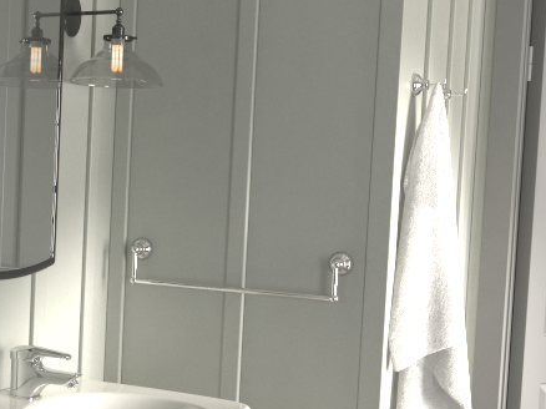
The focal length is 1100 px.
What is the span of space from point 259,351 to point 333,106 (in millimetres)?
640

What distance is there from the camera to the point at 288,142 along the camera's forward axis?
110 inches

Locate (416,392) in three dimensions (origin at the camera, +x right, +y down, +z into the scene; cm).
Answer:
(35, 47, 284)

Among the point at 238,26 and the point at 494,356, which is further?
the point at 494,356

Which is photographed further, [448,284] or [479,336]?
[479,336]

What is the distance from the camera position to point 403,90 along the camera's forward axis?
8.99ft

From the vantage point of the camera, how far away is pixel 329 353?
2.77m

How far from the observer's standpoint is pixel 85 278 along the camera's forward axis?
9.29ft

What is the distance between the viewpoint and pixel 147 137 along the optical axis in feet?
9.65

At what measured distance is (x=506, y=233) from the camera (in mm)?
3617

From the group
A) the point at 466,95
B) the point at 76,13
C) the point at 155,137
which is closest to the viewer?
the point at 76,13

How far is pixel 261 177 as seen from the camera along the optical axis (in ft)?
9.28

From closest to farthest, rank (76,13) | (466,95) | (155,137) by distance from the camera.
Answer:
(76,13) < (155,137) < (466,95)

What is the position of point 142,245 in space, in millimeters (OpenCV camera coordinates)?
(-345, 107, 2925)

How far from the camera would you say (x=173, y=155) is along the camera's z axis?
2915mm

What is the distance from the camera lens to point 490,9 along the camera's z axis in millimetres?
3653

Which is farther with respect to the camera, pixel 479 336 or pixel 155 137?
pixel 479 336

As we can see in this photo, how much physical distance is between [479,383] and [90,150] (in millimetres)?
1555

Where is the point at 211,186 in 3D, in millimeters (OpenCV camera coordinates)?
(-160, -47, 2878)

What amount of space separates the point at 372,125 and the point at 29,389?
1033 mm

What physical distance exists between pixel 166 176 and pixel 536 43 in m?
1.39

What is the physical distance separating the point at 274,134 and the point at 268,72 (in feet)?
0.51

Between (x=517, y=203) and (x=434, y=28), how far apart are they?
89 centimetres
